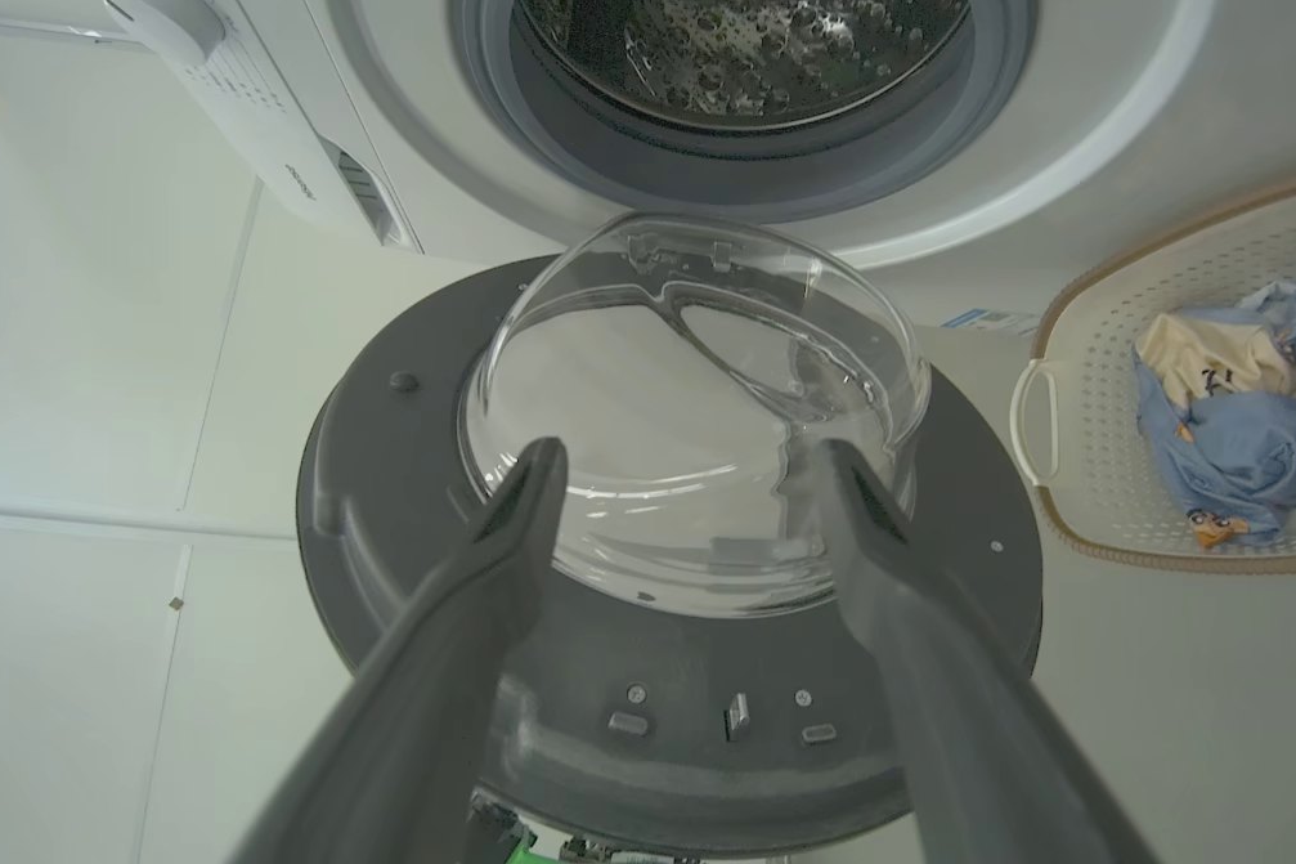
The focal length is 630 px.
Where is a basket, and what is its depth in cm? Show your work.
Pixel: (1265, 241)
Opposite edges: (1250, 197), (1250, 572)
Apparent size = 572 - 197 = 375 px
Actual size: about 22.6 cm
Distance from the camera = focal length * actual size / apparent size = 630 * 22.6 / 375 = 38.0 cm
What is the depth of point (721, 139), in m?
0.513
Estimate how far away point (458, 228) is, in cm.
52.7
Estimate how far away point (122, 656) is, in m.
0.767
